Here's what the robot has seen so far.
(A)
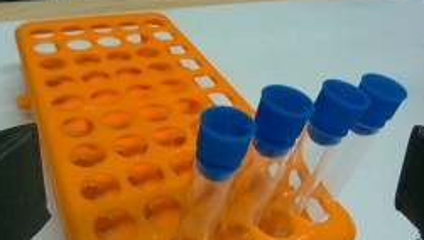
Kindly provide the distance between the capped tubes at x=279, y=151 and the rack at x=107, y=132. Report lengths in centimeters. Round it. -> 11 centimeters.
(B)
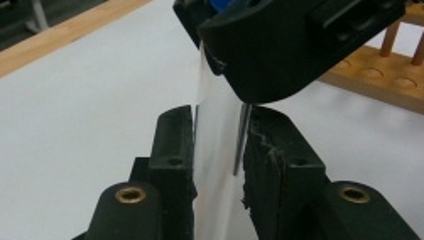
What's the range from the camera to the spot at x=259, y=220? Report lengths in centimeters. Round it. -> 9 centimeters.
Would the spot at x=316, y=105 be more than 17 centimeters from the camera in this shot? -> Yes.
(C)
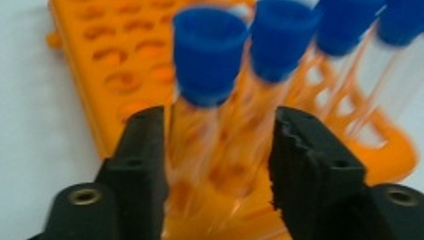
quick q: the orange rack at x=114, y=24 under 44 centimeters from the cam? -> Yes.
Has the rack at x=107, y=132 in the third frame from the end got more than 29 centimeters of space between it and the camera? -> No.
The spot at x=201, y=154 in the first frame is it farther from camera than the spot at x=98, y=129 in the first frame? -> No.
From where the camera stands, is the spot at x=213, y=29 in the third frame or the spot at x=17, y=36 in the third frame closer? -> The spot at x=213, y=29 in the third frame.
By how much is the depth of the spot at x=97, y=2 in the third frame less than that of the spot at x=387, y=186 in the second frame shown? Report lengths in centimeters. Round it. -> 6 centimeters.
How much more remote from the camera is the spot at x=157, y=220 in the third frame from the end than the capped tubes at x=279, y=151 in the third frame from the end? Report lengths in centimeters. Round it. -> 4 centimeters.
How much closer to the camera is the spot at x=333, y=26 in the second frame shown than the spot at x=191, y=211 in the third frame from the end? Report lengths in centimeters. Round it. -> 5 centimeters.
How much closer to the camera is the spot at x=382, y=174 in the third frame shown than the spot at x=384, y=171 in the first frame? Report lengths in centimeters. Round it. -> 13 centimeters.
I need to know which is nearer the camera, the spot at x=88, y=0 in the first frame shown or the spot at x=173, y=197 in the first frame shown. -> The spot at x=173, y=197 in the first frame shown.
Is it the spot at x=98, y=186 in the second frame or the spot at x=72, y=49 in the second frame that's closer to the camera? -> The spot at x=98, y=186 in the second frame.
